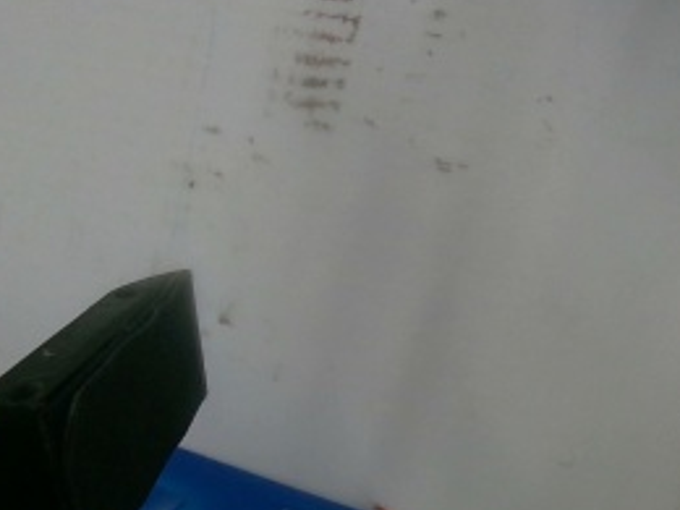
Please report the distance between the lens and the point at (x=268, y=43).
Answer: 0.306 metres.
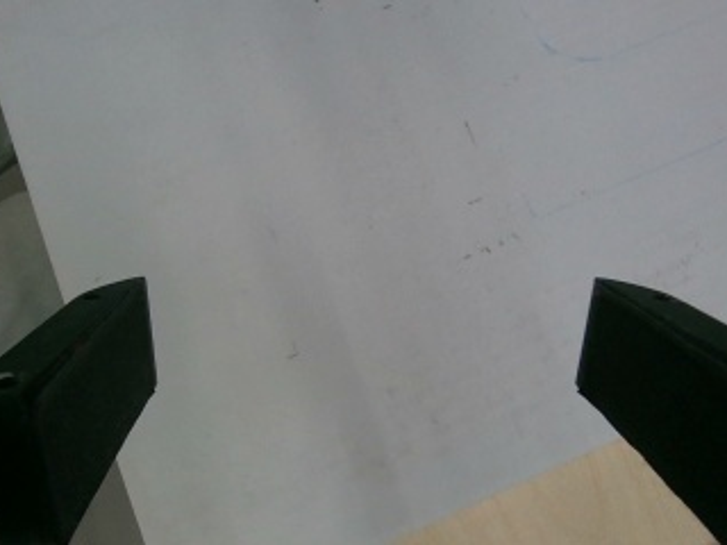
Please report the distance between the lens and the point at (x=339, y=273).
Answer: 0.261 metres.
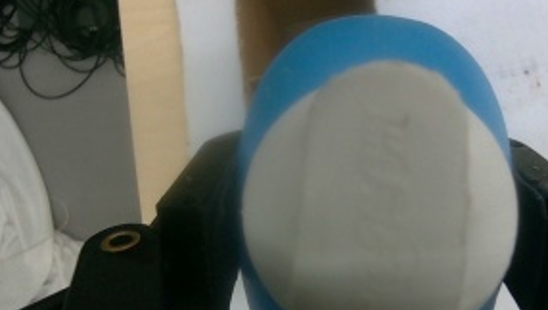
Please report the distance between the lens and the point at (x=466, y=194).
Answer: 0.064 metres.
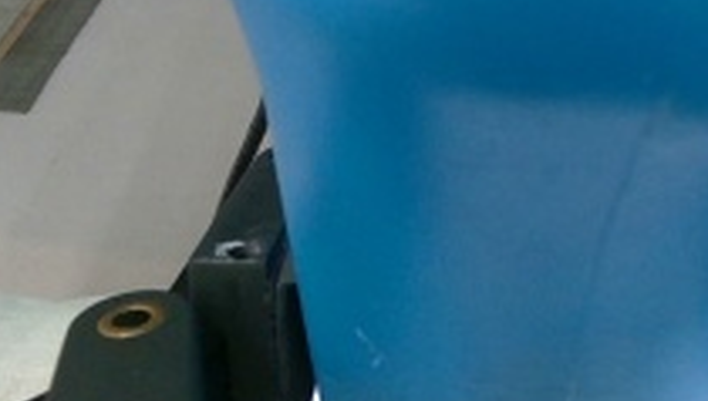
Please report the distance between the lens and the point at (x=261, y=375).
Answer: 0.078 metres.
